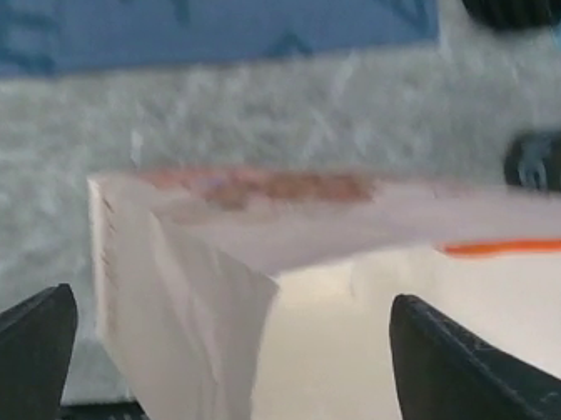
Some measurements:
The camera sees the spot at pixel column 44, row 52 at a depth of 0.403 m.
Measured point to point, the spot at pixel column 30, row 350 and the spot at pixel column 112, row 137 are 0.329 m apart.
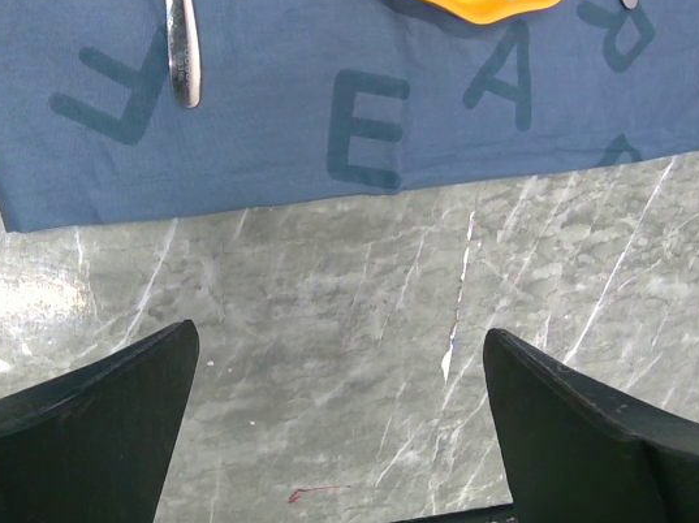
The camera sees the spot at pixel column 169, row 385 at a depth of 0.129 m.
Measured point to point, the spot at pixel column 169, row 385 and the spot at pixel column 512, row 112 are 0.256 m apart.
